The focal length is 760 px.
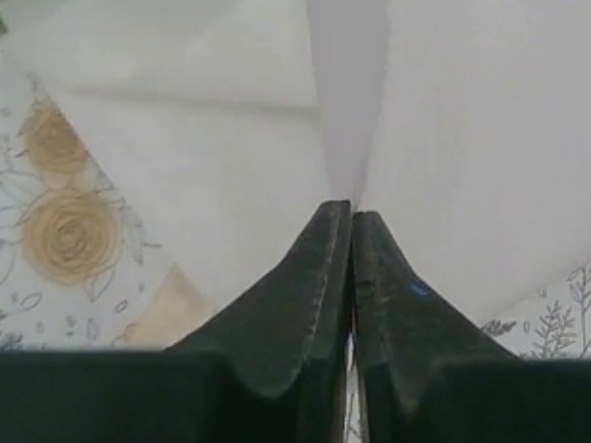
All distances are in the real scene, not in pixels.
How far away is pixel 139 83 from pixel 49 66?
1.48 inches

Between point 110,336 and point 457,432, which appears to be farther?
point 110,336

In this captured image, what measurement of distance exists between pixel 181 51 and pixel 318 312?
0.232 metres

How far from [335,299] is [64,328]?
0.254m

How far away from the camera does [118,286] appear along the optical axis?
0.329 meters

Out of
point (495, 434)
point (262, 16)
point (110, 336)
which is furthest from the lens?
point (110, 336)

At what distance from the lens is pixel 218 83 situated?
0.304 m

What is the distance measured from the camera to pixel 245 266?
317 mm

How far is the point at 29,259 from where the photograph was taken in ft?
1.077

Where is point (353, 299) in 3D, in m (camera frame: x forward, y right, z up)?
(0.104, 0.008, -0.010)

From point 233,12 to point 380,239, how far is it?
209 millimetres

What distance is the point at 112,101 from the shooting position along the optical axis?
0.306 metres

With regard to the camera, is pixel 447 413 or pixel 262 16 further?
pixel 262 16

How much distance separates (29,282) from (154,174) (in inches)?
2.83

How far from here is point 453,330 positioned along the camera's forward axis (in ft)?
0.287

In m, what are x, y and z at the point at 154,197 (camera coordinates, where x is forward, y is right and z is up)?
(0.312, -0.056, 0.010)

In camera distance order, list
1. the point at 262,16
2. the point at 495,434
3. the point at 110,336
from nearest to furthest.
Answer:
the point at 495,434, the point at 262,16, the point at 110,336

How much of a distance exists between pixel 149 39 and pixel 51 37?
3.9cm

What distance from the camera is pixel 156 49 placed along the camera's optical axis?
30.4 cm

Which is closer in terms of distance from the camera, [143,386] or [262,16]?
[143,386]

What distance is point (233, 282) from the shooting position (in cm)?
32.0

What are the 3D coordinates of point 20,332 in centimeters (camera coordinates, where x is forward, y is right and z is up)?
(32.9, -11.3, -4.5)

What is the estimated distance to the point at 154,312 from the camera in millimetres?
330
